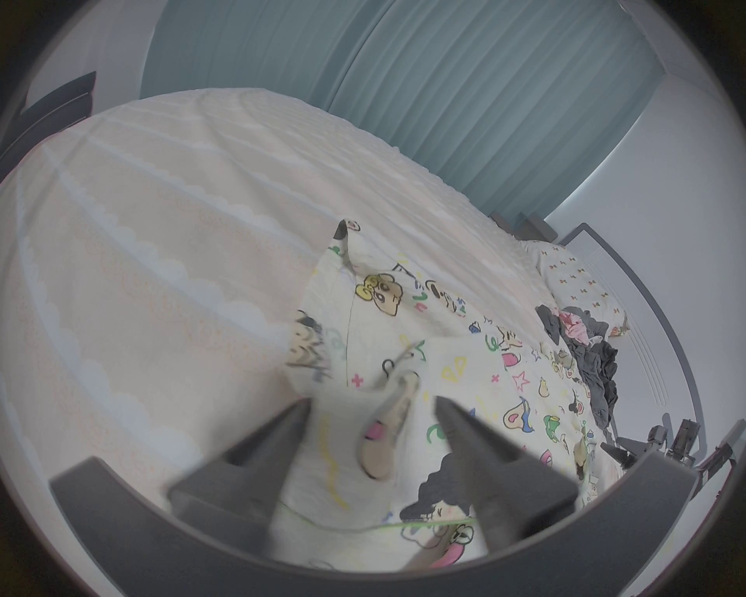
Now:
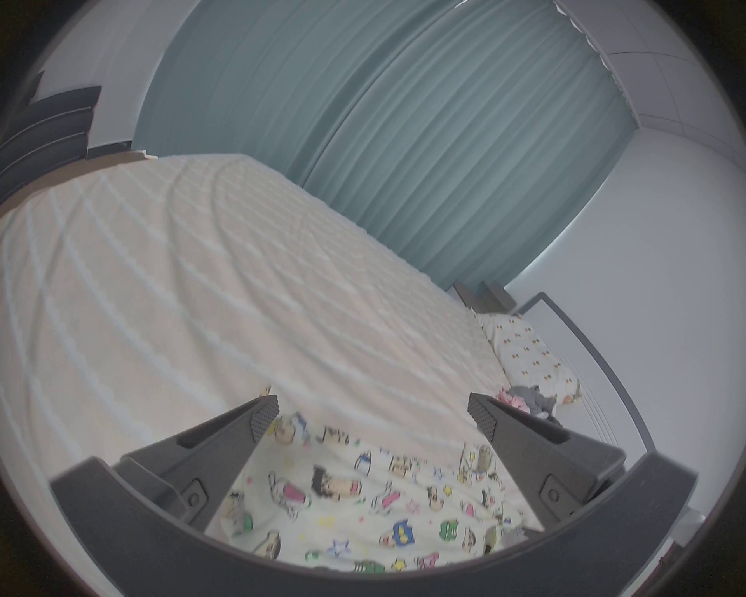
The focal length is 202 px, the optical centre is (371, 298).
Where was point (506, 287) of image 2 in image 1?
[546, 219]
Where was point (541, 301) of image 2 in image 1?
[584, 232]
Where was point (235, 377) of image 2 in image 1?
[291, 209]
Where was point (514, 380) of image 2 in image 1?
[563, 304]
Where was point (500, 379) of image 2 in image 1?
[551, 300]
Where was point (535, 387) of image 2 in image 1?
[586, 312]
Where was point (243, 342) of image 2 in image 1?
[297, 185]
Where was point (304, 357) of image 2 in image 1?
[370, 210]
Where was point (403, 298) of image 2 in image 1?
[451, 204]
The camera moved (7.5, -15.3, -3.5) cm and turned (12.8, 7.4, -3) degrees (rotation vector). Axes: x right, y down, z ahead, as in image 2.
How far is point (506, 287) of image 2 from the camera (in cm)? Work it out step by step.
In image 1: (546, 219)
Lens distortion: too large to triangulate
Estimated depth ≈ 150.4 cm
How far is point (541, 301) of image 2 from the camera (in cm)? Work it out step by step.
In image 1: (584, 232)
Lens distortion: too large to triangulate
Estimated depth ≈ 113.7 cm
